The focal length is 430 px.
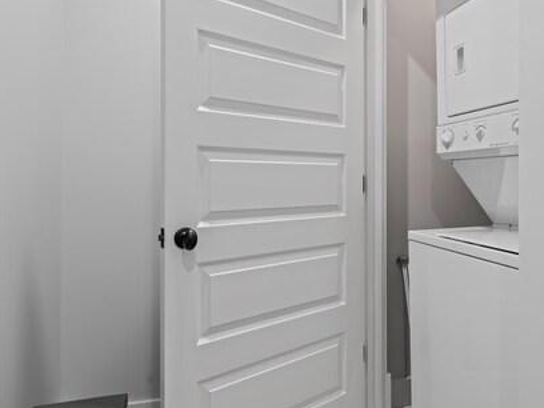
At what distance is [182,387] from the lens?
4.30ft

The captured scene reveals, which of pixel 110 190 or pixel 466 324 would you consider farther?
pixel 110 190

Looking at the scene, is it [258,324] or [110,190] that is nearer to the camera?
[258,324]

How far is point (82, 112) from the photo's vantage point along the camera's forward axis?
1711 millimetres

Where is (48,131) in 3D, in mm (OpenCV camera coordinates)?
(-807, -266, 1555)

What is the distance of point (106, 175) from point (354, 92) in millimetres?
1063

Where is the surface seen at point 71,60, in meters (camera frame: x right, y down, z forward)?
(-0.80, -0.57, 1.69)

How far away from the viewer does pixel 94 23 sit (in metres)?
1.69

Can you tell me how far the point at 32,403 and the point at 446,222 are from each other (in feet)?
6.32

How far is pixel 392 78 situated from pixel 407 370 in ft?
4.79

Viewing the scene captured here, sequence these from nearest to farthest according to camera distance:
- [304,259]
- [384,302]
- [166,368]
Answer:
[166,368] < [304,259] < [384,302]

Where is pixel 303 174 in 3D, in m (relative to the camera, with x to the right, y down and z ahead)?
(0.12, -0.11, 1.55)

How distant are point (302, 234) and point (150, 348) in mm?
840

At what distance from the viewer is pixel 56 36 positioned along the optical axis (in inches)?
62.9

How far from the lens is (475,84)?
60.0 inches

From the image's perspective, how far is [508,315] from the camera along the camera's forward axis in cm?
117

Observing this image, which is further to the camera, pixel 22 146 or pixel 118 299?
pixel 118 299

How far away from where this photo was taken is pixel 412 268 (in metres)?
1.65

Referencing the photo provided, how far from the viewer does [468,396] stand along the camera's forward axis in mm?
1359

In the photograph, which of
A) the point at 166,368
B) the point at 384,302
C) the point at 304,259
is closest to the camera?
the point at 166,368

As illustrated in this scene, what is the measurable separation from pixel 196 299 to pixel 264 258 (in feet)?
0.90

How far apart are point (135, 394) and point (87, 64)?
53.4 inches

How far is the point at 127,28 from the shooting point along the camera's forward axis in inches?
67.9
